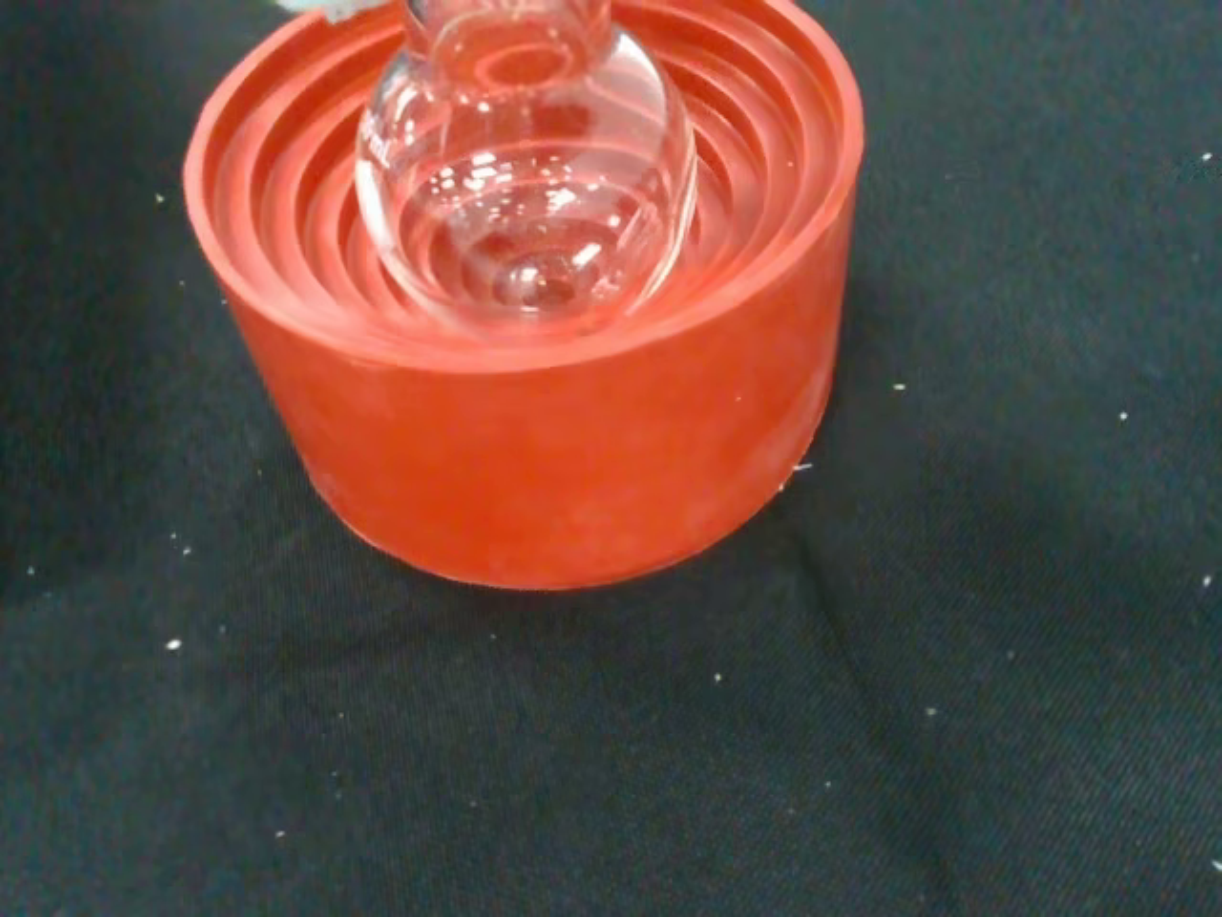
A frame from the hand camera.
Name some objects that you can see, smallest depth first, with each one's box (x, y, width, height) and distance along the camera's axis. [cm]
red round flask stand: [185, 0, 678, 590]; 15.1 cm
clear glass flask: [355, 0, 342, 342]; 15.5 cm

